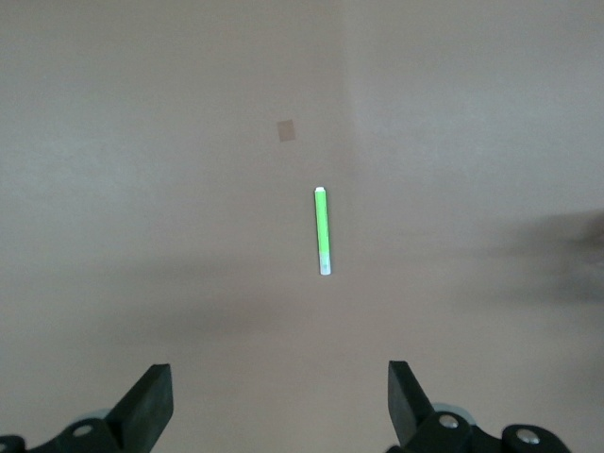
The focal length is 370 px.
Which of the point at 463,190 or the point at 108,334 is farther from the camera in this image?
the point at 108,334

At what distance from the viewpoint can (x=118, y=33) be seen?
536 mm

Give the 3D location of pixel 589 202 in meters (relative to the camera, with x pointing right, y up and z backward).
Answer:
(0.428, 0.042, -0.545)

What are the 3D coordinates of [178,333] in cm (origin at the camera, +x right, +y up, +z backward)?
(-20.1, -16.4, -58.2)

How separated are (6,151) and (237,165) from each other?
358 mm

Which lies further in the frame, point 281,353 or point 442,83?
point 281,353

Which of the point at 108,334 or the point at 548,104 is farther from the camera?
the point at 108,334

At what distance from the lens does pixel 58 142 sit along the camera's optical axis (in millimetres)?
555

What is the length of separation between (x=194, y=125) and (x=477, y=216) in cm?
44.7

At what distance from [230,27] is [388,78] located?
24.2 cm

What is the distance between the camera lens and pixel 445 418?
0.343ft

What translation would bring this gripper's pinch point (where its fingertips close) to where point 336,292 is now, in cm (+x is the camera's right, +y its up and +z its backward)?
(5.9, -3.3, -40.5)

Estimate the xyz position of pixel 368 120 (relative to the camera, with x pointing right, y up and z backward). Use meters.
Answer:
(0.094, 0.163, -0.541)

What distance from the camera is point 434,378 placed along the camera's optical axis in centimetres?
57.9

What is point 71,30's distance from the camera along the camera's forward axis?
53.7cm

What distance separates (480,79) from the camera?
531 mm

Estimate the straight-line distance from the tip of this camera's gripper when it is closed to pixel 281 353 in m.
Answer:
0.439

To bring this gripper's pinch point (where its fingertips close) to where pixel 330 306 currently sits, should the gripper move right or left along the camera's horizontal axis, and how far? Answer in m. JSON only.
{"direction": "right", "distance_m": 0.051}

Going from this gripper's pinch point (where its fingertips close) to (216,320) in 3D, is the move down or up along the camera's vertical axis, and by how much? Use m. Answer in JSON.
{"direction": "down", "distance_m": 0.080}

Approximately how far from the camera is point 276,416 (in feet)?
1.944

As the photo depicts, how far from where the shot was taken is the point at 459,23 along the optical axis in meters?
0.523

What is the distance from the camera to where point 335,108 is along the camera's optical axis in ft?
1.772

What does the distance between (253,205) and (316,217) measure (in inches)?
3.86

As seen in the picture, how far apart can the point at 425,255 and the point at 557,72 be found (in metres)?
0.326

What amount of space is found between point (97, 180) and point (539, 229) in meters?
0.680
